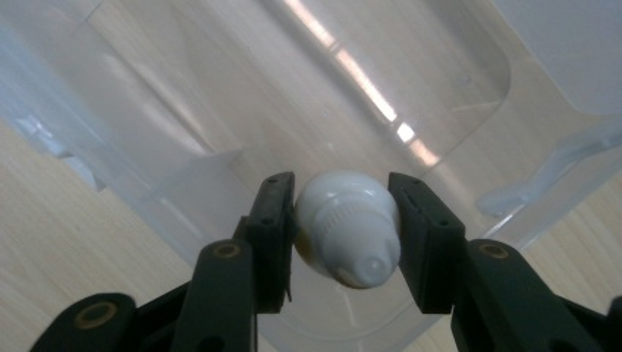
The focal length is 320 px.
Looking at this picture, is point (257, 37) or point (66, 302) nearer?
point (257, 37)

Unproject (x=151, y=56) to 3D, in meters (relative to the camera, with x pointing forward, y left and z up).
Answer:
(0.195, 0.097, 0.073)

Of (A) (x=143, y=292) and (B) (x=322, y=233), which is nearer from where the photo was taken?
(B) (x=322, y=233)

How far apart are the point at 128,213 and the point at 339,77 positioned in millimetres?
164

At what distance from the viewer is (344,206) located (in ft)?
0.27

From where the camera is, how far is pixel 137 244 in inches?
8.40

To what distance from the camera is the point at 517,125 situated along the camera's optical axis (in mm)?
204

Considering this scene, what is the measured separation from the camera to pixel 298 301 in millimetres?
221

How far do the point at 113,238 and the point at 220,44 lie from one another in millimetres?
146

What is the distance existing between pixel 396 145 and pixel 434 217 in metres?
0.13

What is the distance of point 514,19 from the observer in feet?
0.64

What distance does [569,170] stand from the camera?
209 mm

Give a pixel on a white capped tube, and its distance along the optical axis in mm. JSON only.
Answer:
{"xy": [346, 226], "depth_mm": 76}

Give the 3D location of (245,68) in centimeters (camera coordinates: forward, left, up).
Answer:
(19.7, 4.0, 6.6)

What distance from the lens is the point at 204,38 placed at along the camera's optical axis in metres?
0.19

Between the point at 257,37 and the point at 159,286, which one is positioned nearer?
the point at 257,37

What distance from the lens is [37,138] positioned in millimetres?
105

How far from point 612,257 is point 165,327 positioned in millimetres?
286
